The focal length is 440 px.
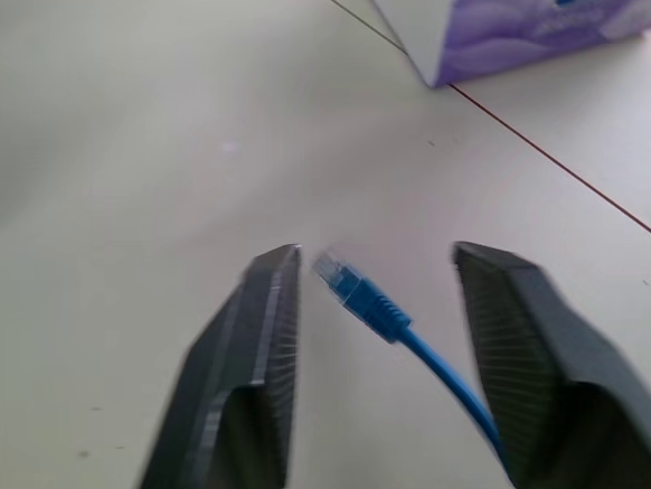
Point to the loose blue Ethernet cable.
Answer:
(411, 336)

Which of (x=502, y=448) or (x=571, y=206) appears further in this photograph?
(x=571, y=206)

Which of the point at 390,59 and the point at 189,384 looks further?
the point at 390,59

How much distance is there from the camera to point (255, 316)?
0.07m

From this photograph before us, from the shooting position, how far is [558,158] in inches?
7.36

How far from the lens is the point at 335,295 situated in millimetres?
137

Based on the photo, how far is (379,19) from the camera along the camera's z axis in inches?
9.43

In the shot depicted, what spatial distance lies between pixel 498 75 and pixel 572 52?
0.150 feet

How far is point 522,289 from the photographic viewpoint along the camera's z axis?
2.88 inches

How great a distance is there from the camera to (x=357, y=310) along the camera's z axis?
0.360 ft

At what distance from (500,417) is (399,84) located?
6.73 inches

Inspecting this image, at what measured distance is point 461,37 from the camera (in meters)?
0.19

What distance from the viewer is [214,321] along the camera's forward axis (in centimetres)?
7.0

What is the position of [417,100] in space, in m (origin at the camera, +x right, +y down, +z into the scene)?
(0.043, -0.067, 0.205)

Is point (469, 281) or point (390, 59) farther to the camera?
point (390, 59)

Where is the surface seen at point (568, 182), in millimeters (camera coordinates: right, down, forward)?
(99, -25, 181)

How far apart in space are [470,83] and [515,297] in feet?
0.55

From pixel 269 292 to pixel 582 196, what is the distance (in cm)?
15.5
